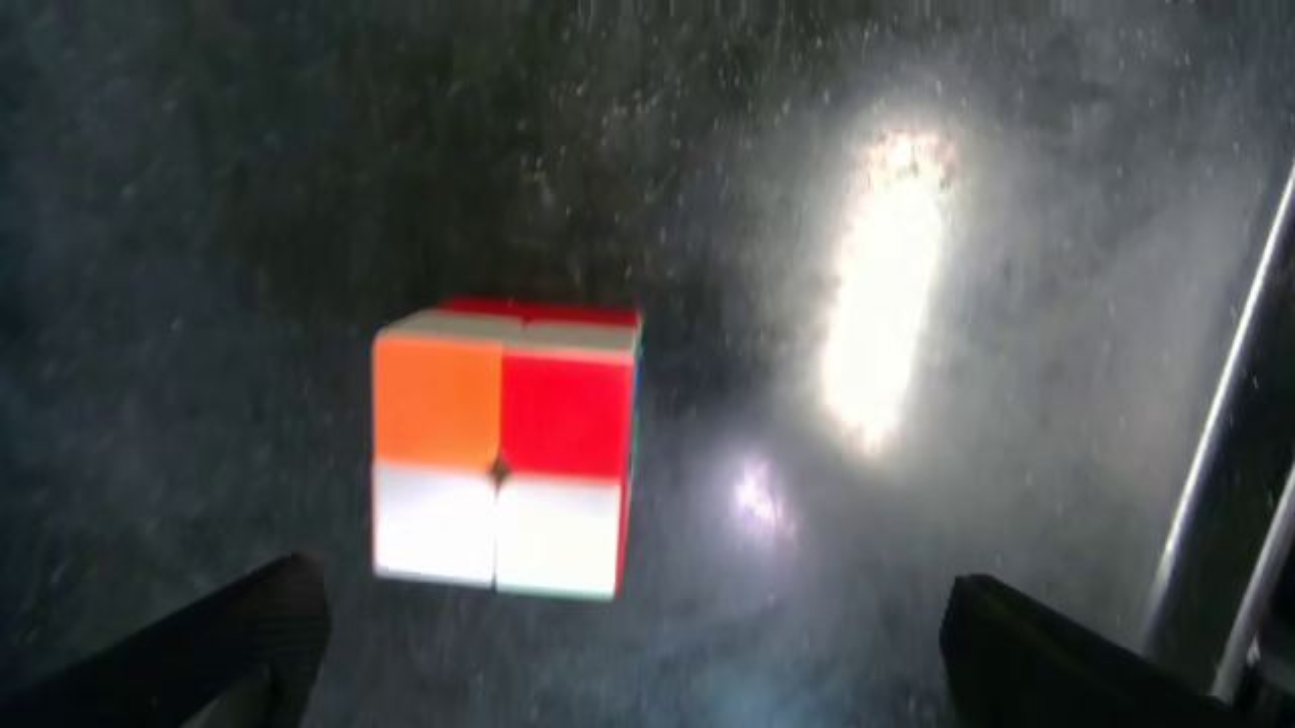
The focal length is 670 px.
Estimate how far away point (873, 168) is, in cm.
16.5
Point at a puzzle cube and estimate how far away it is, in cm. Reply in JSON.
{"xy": [500, 375], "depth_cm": 12.7}
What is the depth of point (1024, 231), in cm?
16.7
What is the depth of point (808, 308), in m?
0.174
